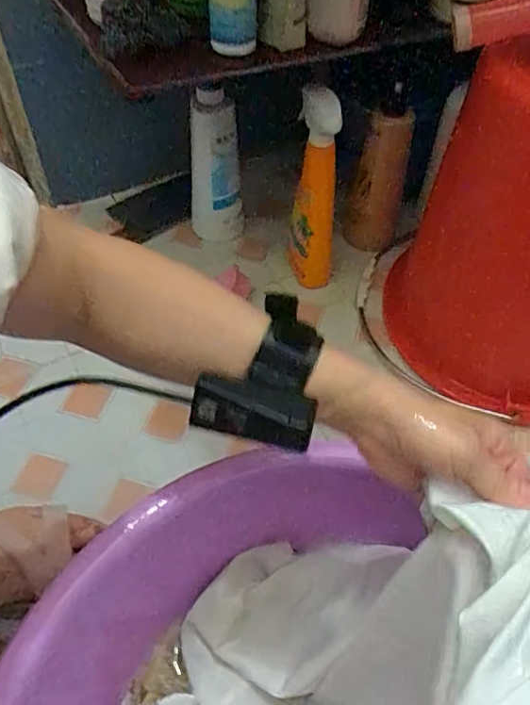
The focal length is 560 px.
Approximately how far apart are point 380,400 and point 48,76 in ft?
2.214

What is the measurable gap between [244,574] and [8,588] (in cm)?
20.6

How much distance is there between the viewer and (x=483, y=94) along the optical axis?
1.771 ft

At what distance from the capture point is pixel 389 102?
2.203 feet

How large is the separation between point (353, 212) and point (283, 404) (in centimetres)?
61.4

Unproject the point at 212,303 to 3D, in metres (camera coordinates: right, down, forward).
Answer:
(-0.031, -0.030, 0.337)

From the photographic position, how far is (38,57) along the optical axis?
0.719m

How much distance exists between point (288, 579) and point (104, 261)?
327mm

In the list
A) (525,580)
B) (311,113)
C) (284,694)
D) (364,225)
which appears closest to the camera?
(525,580)

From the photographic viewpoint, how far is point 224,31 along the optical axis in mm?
561

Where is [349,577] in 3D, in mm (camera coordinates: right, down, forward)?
(74, 194, 493)

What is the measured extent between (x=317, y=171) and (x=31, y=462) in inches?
19.45

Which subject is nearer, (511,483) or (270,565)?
(511,483)

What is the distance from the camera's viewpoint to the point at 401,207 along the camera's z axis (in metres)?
0.818

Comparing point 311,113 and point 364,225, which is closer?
point 311,113

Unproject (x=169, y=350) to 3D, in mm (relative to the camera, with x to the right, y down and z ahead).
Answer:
(-56, -2, 337)

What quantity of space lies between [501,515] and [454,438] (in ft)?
0.156

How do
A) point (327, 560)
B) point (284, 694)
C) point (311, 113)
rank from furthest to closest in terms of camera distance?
1. point (311, 113)
2. point (327, 560)
3. point (284, 694)

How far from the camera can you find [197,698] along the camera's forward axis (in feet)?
1.553

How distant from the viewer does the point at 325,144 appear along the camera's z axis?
66.9cm

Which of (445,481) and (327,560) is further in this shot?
(327,560)

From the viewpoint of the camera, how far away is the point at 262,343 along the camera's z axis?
1.122ft

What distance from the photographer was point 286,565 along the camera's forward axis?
1.670 feet
